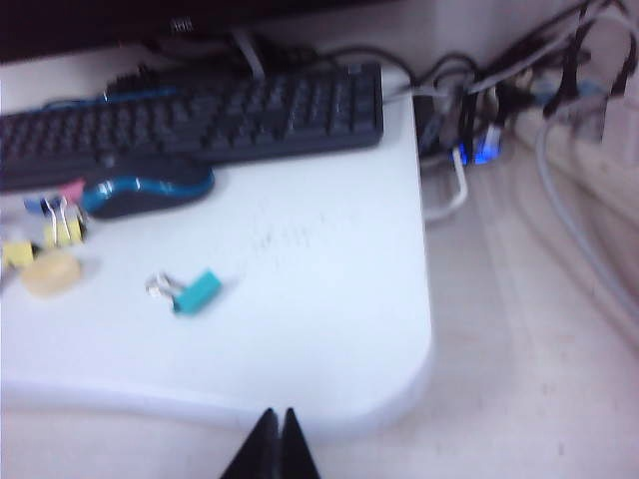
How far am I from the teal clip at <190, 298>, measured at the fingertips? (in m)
0.156 m

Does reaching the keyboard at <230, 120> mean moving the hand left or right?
left

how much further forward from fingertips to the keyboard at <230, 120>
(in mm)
339 mm

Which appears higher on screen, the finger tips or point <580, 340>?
point <580, 340>

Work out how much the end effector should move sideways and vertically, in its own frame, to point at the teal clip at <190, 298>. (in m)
left by 0.065 m, down by 0.071 m

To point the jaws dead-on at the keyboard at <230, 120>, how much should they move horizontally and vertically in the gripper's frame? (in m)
left by 0.083 m, down by 0.041 m

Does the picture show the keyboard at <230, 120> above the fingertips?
yes

